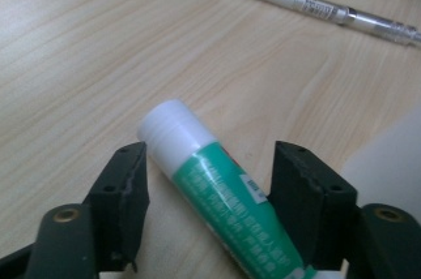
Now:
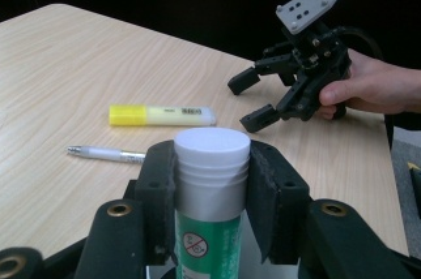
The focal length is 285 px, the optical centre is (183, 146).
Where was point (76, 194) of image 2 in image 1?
[238, 33]
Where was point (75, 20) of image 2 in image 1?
out of view
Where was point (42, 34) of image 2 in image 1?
out of view
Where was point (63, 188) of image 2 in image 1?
[220, 23]
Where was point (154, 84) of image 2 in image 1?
out of view
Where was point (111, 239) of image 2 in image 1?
on the gripper
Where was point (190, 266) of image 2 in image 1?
moved
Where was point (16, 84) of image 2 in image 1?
out of view
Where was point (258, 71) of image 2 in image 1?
moved
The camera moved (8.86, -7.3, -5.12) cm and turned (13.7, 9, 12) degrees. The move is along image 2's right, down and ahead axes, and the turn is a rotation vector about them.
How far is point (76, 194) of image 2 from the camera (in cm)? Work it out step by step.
Same point in image 1: (238, 33)
Lens distortion: small
With the camera's turn undone = (238, 33) rotated by (-13.7, -9, -12) degrees = (175, 103)
Shift in x = 175 - 76 = 99 px
Pixels from centre = 175 - 183 = -8 px
Depth = (focal length * move right - pixels from centre * move ahead) / shift = (285 * 8.86 - (-8) * (-5.12)) / 99 = (2525.1 - 40.96) / 99 = 2484.14 / 99 = 25.1 cm
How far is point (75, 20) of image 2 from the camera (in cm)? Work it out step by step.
Same point in image 1: out of view, so can't triangulate
Estimated depth ≈ 49.7 cm
